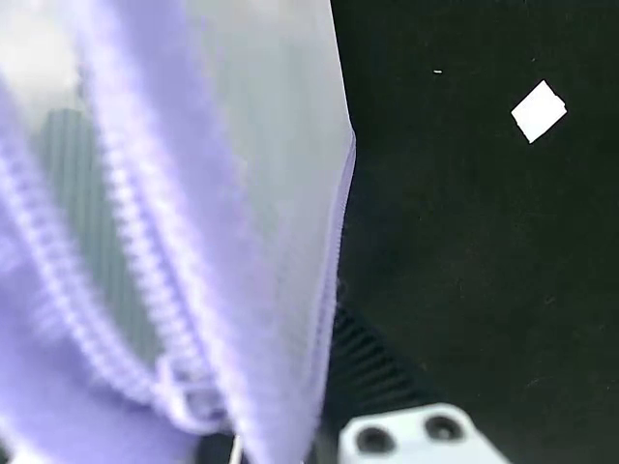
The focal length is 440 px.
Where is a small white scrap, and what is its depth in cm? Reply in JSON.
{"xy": [539, 110], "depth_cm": 23.4}
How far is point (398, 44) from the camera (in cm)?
22.6
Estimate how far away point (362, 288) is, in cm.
26.2
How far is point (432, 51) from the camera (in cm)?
22.7
